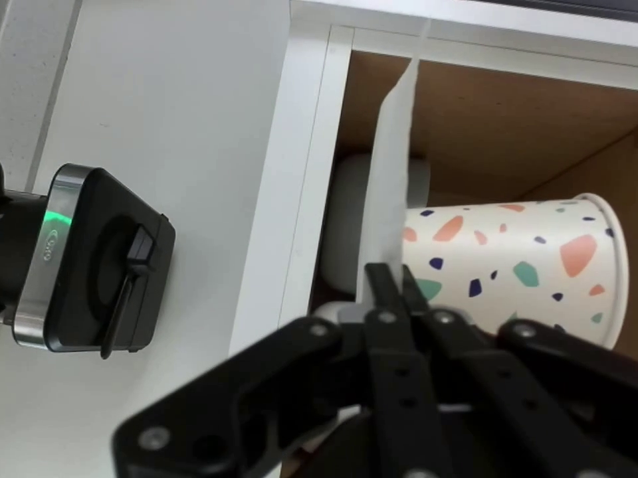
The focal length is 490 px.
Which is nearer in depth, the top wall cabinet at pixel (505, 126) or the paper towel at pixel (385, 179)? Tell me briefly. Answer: The paper towel is nearer the lens.
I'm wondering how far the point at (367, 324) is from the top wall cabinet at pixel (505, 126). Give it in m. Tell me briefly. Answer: Estimated: 0.385 m.
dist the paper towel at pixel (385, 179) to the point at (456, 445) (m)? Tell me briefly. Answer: Roughly 0.111 m.
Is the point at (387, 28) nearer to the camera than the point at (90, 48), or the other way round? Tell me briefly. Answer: That would be the point at (387, 28).
